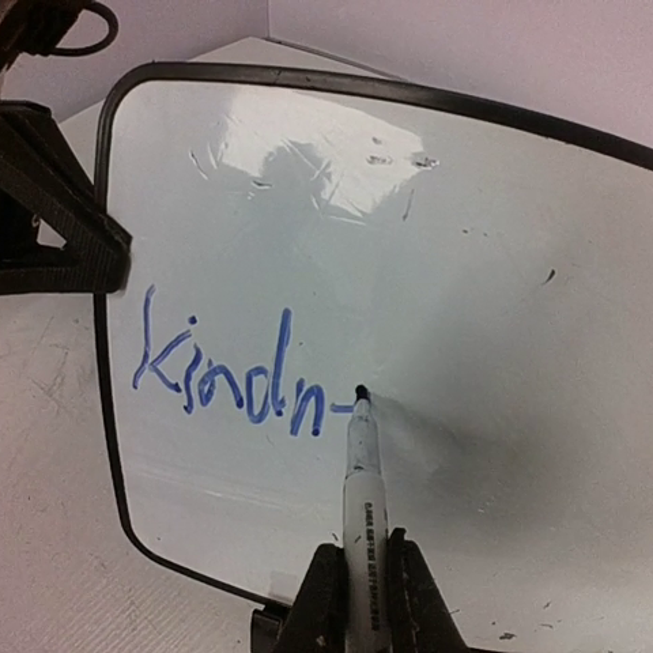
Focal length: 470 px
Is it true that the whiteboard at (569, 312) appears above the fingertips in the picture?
Yes.
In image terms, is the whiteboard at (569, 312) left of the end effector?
No
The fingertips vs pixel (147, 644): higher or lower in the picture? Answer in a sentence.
The fingertips are higher in the picture.
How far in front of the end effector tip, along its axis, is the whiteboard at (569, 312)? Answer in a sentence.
Depth-wise, along the approach, the whiteboard at (569, 312) lies in front of the fingers by 2 inches.
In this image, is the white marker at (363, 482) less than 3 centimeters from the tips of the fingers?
Yes
